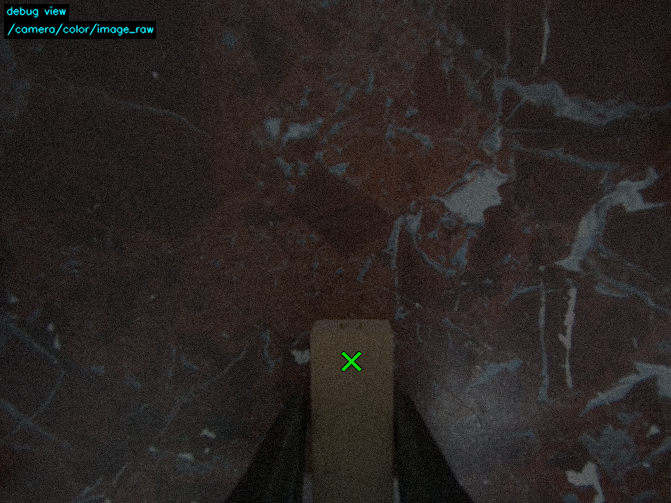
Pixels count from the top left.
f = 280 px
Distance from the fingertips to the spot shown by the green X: 2 centimetres.
